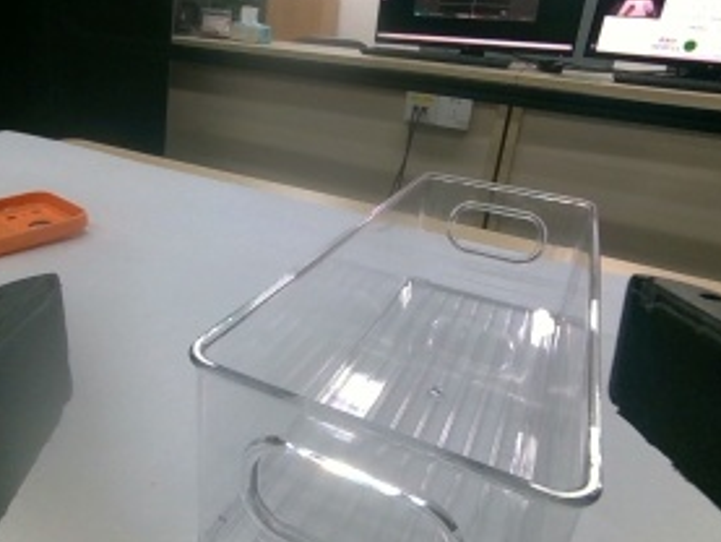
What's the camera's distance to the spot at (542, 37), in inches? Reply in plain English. The range from the camera to the spot at (542, 37) is 66.9 inches.
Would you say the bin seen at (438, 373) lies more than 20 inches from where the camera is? nope
